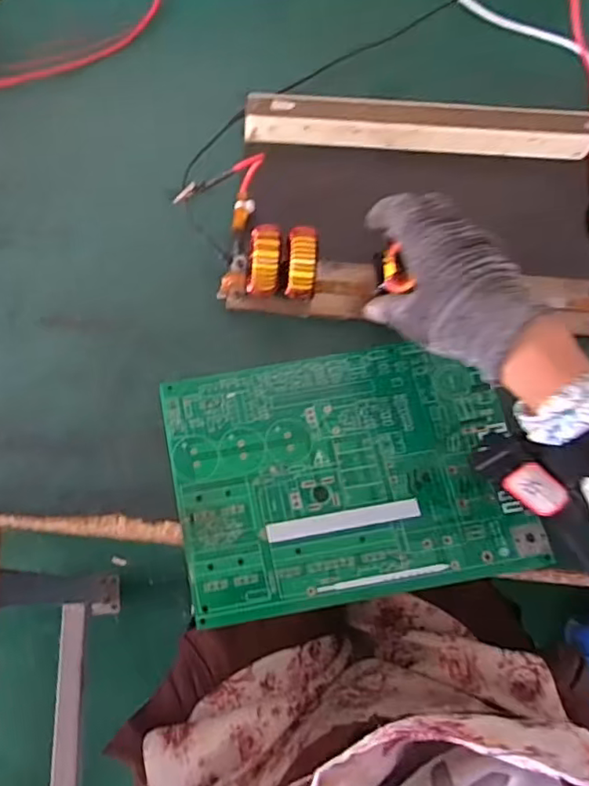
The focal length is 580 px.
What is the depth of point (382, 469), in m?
0.43
